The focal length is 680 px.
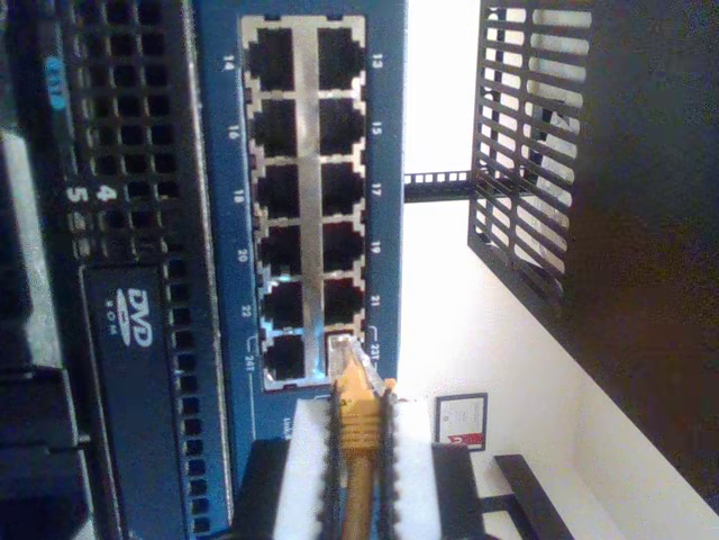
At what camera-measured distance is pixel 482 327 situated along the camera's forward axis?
3441mm

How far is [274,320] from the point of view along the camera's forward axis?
0.17 m

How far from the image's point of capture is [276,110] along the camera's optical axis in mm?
149

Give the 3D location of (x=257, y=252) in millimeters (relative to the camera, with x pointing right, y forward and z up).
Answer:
(-26, 161, 4)

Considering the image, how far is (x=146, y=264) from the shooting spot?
145 mm

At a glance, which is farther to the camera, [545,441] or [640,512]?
[545,441]

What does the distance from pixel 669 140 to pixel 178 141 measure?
0.829 feet

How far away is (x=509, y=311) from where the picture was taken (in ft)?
11.27

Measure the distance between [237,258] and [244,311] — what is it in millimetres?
14

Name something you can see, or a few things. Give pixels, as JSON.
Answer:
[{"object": "clear plug", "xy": [343, 357]}]

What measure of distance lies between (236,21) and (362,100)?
31 millimetres

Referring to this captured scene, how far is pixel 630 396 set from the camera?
36.4cm

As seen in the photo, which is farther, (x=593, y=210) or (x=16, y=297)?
(x=593, y=210)

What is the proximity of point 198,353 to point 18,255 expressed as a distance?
42mm

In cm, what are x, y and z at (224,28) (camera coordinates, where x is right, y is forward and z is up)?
(-2.9, 14.0, 4.9)

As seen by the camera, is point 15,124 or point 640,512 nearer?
point 15,124

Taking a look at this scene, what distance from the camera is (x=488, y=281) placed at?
131.14 inches

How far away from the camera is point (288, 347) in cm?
17.1
